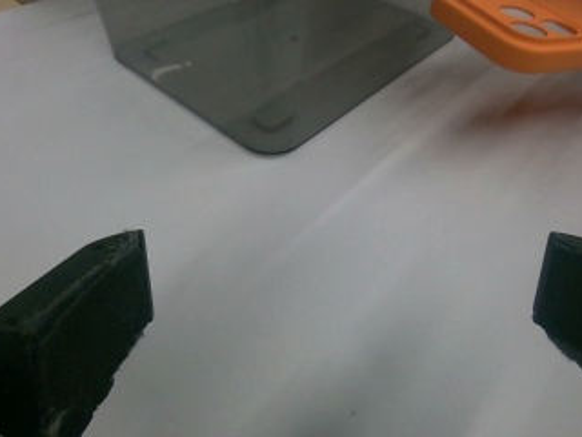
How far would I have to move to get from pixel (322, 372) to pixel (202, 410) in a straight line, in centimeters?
Close to 4.6 centimeters.

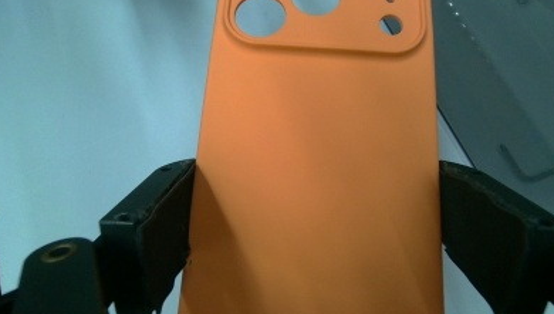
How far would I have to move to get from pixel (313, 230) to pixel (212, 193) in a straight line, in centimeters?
Close to 2.8 centimeters.

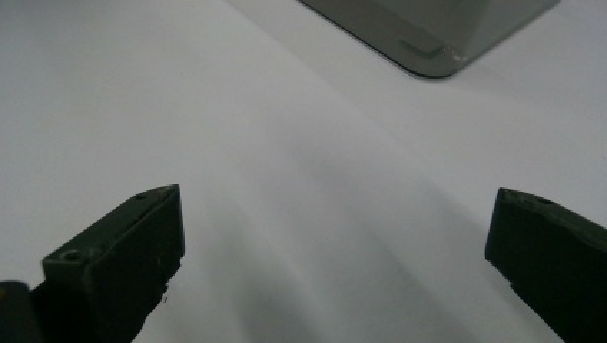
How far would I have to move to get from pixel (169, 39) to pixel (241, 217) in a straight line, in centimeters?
Close to 14.1 centimeters.

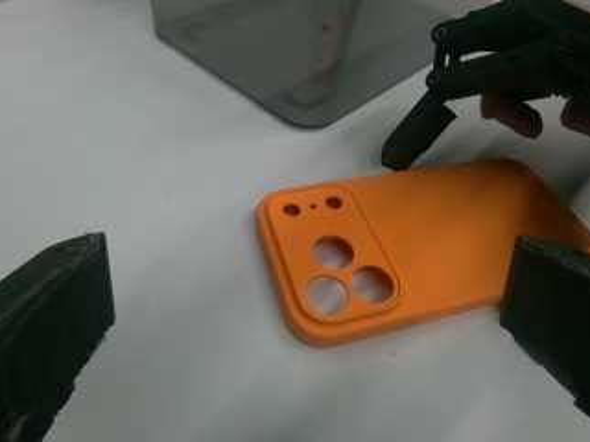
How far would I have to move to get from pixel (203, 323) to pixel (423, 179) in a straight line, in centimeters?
Close to 12.9 centimeters.

